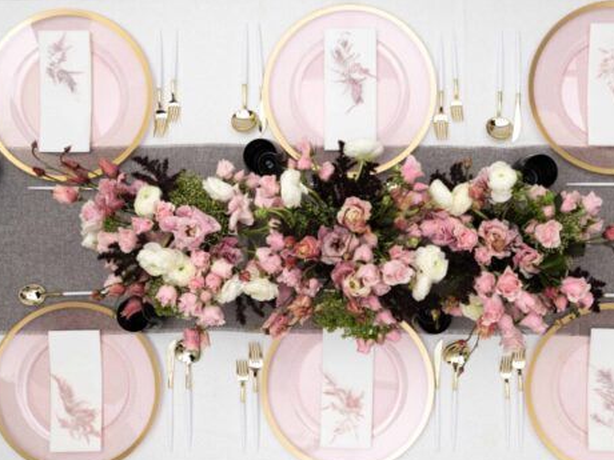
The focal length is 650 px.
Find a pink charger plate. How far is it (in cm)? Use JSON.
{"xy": [107, 90], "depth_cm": 127.7}
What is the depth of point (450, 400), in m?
1.28
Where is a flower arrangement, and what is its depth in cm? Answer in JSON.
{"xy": [347, 244], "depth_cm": 95.1}
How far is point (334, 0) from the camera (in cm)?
129.7
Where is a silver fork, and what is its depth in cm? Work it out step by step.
Position in the image: (506, 395)
Edges: (506, 354), (507, 446)
Size in pixels = √((507 - 506)² + (446 - 354)²) = 92 px
Physical size ≈ 18.1 cm
Distance = focal length · physical size / size in pixels = 650 · 18.1 / 92 = 127.9 cm
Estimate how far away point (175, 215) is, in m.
1.01
